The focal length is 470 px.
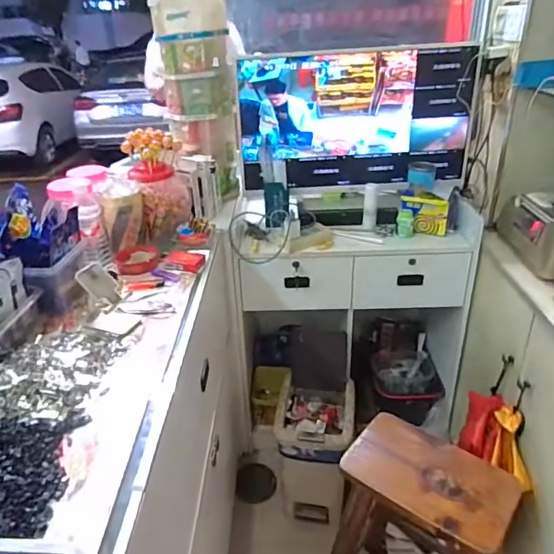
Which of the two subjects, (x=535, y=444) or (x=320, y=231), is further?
(x=320, y=231)

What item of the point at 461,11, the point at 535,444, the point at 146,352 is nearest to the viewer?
the point at 146,352

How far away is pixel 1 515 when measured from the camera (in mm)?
559

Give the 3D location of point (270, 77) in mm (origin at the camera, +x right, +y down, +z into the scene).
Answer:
(-18, -585, 1372)

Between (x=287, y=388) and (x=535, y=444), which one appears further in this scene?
(x=287, y=388)

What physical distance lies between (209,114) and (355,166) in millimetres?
487

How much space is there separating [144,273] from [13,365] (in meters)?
0.406

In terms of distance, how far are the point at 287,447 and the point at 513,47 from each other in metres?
1.258

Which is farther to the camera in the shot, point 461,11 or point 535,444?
point 461,11

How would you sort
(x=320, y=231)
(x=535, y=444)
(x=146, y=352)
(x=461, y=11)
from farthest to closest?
(x=461, y=11) > (x=320, y=231) > (x=535, y=444) > (x=146, y=352)

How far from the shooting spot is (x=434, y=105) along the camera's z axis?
4.721 feet

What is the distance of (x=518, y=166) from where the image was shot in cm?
125.4

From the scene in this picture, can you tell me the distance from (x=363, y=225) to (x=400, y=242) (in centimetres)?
17.0

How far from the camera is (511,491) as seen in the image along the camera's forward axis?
36.29 inches

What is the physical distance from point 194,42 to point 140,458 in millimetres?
1073

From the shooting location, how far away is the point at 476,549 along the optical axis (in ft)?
2.811

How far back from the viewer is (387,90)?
1.404 meters

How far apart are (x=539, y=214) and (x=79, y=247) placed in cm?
105.4

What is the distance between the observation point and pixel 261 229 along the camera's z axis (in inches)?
56.80

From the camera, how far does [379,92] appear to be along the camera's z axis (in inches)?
55.12

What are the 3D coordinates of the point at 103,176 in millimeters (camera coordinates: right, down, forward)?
(-470, -272, 1254)

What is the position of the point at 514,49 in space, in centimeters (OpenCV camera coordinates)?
(63.5, -60.9, 127.6)

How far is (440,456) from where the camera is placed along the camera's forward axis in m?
1.006
